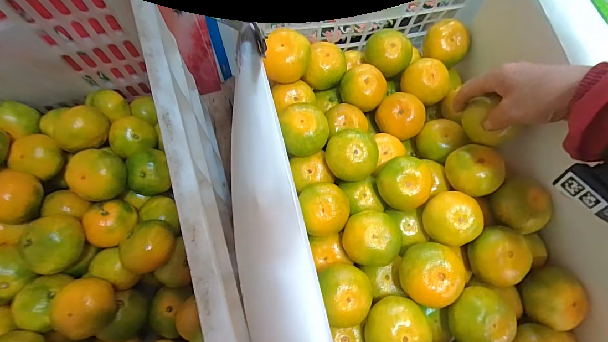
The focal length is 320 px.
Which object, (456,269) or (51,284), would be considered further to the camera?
(51,284)

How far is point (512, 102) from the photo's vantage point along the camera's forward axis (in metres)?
0.308

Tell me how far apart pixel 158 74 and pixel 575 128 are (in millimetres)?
351

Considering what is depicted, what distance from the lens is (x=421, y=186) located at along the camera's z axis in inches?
14.51

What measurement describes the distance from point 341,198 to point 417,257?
4.06 inches

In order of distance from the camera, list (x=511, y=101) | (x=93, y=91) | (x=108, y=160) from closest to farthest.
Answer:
(x=511, y=101) → (x=108, y=160) → (x=93, y=91)

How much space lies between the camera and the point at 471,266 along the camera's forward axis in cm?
37.2

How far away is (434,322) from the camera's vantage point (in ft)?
1.182

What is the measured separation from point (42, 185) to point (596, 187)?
0.633 metres

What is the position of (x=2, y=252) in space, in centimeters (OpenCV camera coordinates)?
(-38.5, 10.4, 40.4)

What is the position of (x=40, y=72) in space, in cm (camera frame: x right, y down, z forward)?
(-36.1, -13.5, 43.3)

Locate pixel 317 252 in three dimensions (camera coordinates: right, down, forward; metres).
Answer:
(0.016, 0.097, 0.377)

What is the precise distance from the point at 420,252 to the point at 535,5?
304 millimetres

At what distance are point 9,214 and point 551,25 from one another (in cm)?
67.1

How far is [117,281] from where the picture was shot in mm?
406

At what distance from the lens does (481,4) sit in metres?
0.430

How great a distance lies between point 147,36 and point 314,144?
203 millimetres

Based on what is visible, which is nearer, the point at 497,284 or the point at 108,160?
the point at 497,284

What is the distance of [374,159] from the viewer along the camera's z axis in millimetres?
379

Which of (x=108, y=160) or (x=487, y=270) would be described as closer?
(x=487, y=270)

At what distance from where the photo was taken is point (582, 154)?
0.280m

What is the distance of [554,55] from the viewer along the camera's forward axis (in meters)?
0.346

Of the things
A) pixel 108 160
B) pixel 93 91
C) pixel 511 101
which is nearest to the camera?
pixel 511 101
